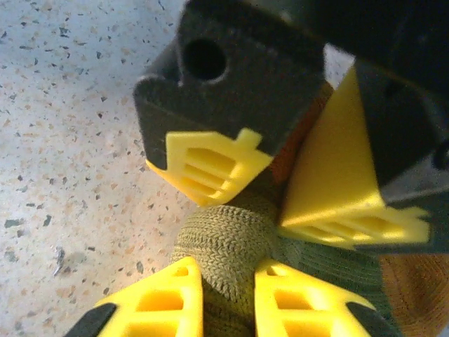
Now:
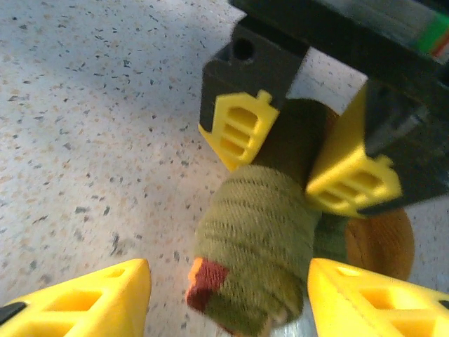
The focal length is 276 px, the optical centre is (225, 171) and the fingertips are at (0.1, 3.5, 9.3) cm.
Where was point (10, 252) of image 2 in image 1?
out of view
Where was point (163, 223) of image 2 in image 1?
[121, 229]
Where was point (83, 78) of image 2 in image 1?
[5, 53]
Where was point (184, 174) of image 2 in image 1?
[144, 167]
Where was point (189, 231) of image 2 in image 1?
[153, 235]
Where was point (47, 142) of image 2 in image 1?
out of view
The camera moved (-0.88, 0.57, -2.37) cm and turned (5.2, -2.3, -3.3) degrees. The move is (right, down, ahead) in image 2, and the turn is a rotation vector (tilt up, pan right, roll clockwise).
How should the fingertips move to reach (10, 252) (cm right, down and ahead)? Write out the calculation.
Same point in image 1: out of view, so can't triangulate
Depth ~ 10.8 cm
Right of the camera ~ -8.6 cm
Down from the camera ~ 3.2 cm
From the fingertips = (right, down, depth) - fingertips = (-8.6, 3.2, 10.8) - (0.1, 3.5, 9.3) = (-8.7, -0.3, 1.5) cm
Between the fingers? no
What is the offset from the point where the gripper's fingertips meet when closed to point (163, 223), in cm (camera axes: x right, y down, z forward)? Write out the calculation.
Same point in image 1: (121, 229)
Lens distortion: small
Without the rotation = (121, 229) rotated by (-5.2, 2.3, 3.3) degrees = (127, 249)
Disparity in x = 127 - 163 = -36 px
Pixels from centre = 127 - 225 = -98 px
Depth = (focal length * move right - pixels from centre * move ahead) / disparity = (276 * (-0.88) - (-98) * (-2.37)) / (-36) = (-242.88 - 232.26) / (-36) = -475.14 / (-36) = 13.2 cm
Right of the camera = (x - centre x) * depth / focal length = (163 - 225) * 13.2 / 276 = -3.0 cm
Down from the camera = (y - centre y) * depth / focal length = (223 - 171) * 13.2 / 276 = 2.5 cm
From the fingertips = (right, down, depth) - fingertips = (-3.0, 2.5, 13.2) - (0.1, 3.5, 9.3) = (-3.1, -1.0, 3.9) cm
Between the fingers? no
